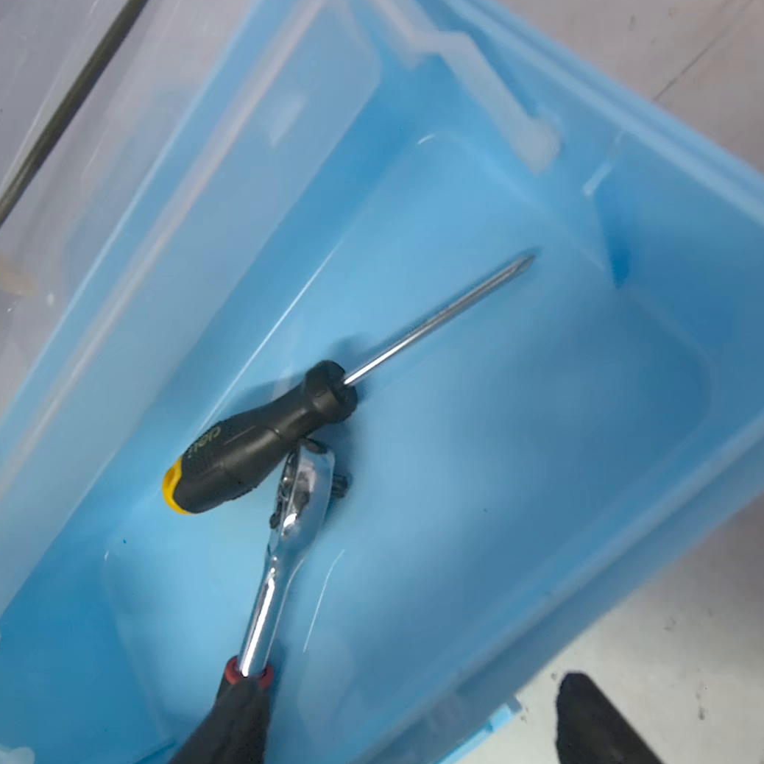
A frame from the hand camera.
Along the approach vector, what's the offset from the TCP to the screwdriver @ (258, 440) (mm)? 99 mm
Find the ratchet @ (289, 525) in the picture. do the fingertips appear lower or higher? lower
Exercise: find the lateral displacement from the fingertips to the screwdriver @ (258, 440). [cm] 5.6 cm left
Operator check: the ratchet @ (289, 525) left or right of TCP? left
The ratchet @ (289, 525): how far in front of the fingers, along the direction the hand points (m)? 0.085 m
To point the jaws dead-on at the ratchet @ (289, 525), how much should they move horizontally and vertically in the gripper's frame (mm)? 44 mm left / 25 mm down
